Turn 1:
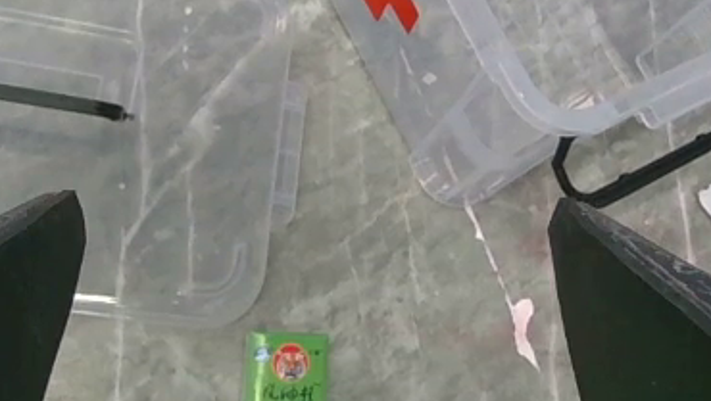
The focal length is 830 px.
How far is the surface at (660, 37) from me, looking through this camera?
~17.7 inches.
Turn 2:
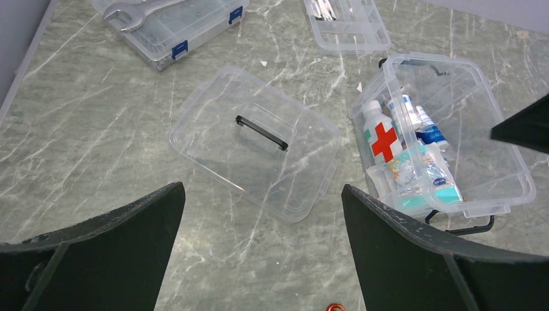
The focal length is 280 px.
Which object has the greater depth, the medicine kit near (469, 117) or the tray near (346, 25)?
The tray.
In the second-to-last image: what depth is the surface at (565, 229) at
~5.7 inches.
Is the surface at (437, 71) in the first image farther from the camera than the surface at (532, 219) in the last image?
No.
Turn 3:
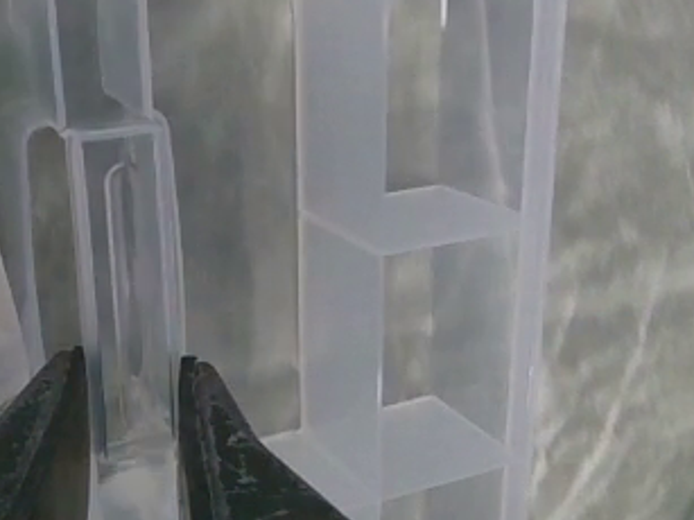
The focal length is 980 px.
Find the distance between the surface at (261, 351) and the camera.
~7.2 inches.
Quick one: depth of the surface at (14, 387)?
~5.7 inches.
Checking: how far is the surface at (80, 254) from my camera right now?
~5.7 inches.
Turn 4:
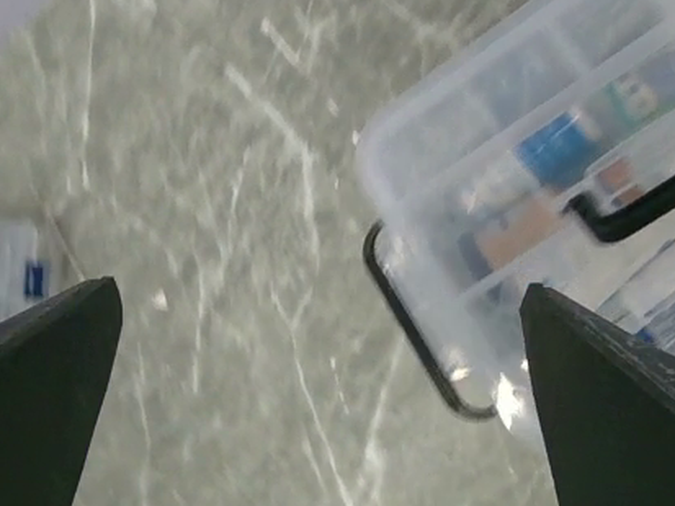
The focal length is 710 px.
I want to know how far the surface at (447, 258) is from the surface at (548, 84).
~3.3 inches.
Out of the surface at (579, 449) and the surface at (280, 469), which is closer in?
The surface at (579, 449).
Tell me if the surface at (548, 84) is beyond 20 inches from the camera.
No.
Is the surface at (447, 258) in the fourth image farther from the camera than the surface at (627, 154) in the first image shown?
No.
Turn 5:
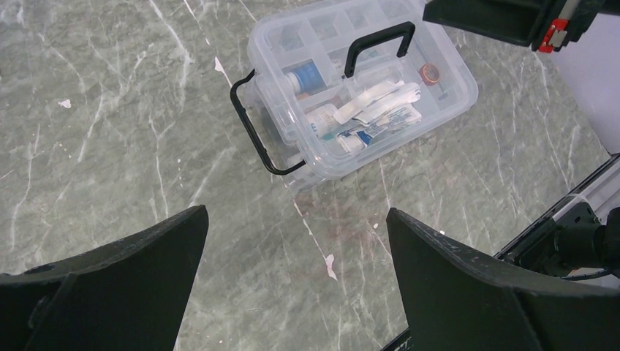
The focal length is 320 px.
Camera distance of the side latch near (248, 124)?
~12.6 inches.
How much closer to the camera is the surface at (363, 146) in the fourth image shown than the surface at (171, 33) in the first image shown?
3.2 inches.
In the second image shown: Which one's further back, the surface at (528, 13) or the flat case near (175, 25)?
The surface at (528, 13).
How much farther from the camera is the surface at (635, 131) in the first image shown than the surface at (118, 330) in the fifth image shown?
14.6 inches.
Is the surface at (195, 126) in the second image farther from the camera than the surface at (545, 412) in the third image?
Yes.
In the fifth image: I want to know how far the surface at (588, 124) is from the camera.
~23.8 inches.
